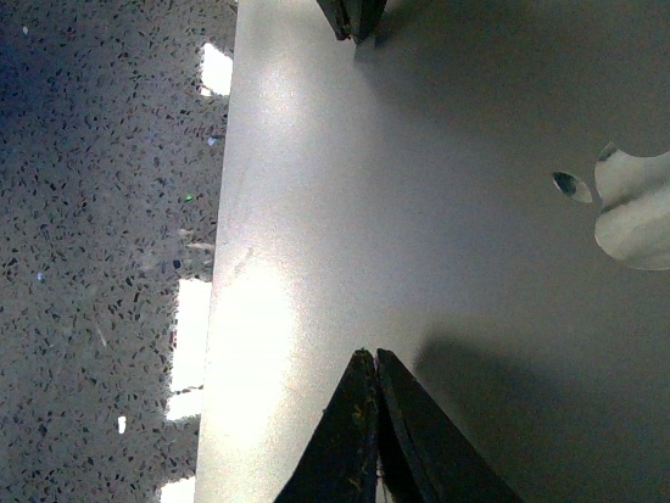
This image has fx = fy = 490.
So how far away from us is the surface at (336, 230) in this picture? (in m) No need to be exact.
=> The surface at (336, 230) sits 0.13 metres from the camera.
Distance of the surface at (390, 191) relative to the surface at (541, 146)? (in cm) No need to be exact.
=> Straight-line distance, the surface at (541, 146) to the surface at (390, 191): 4 centimetres.
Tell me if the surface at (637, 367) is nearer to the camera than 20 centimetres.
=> Yep.
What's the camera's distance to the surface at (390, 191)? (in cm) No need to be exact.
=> Measured from the camera, the surface at (390, 191) is 12 centimetres away.
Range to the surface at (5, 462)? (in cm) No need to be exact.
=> The range from the camera to the surface at (5, 462) is 16 centimetres.
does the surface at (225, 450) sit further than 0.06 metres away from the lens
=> Yep.
